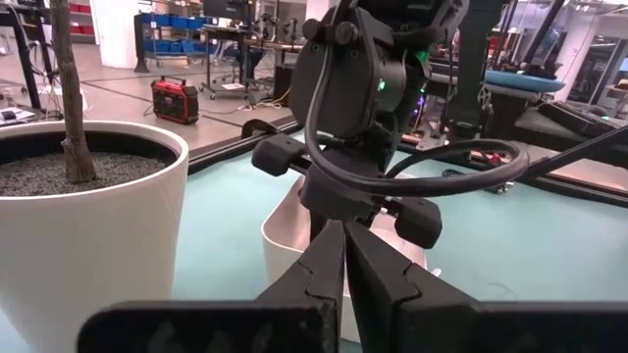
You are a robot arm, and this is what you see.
The gap from the gripper tips to the white pot at <88, 241> is around 14.1 cm.
With respect to the gripper tips, the lateral displacement of the white container at <287, 225> is 4.2 cm to the left.
Along where the gripper points, the separation between its tips and the white container at <287, 225> is 19.8 cm.
